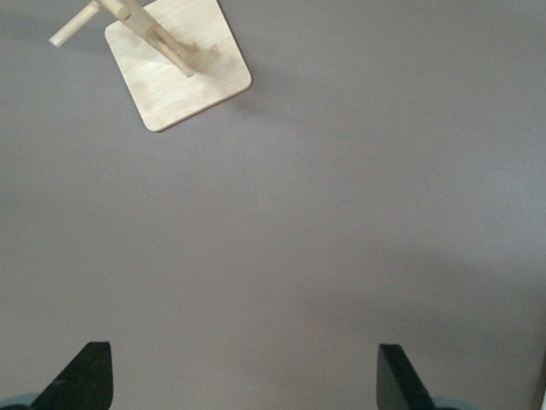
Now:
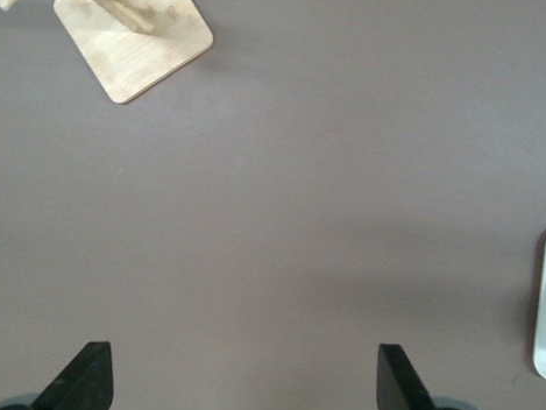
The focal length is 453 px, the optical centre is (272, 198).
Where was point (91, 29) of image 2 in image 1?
[136, 58]
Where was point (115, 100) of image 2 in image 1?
[150, 128]
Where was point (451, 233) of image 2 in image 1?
[463, 302]
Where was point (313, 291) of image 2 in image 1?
[317, 340]
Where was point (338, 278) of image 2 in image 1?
[343, 331]
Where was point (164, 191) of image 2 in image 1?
[184, 221]
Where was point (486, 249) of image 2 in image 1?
[497, 323]
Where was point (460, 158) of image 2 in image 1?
[481, 229]
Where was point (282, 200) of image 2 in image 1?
[297, 246]
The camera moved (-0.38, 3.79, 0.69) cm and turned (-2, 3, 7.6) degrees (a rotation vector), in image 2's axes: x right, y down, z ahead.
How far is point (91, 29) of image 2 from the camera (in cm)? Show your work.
In image 1: (136, 58)
Lens distortion: small
Corrected for the turn = (136, 58) rotated by (2, -3, -7.6) degrees = (89, 59)
Parallax in y = 59 - 29 = 30 px
Pixels from centre = 59 - 198 = -139 px
Depth = (focal length * move down - pixels from centre * move ahead) / parallax = (453 * 3.79 - (-139) * 0.69) / 30 = (1716.87 - (-95.91)) / 30 = 1812.78 / 30 = 60.4 cm
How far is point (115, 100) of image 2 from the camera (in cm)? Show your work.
In image 1: (150, 128)
Lens distortion: small
Corrected for the turn = (150, 128) rotated by (2, -3, -7.6) degrees = (114, 129)
Parallax in y = 129 - 100 = 29 px
Pixels from centre = 129 - 198 = -69 px
Depth = (focal length * move down - pixels from centre * move ahead) / parallax = (453 * 3.79 - (-69) * 0.69) / 29 = (1716.87 - (-47.61)) / 29 = 1764.48 / 29 = 60.8 cm
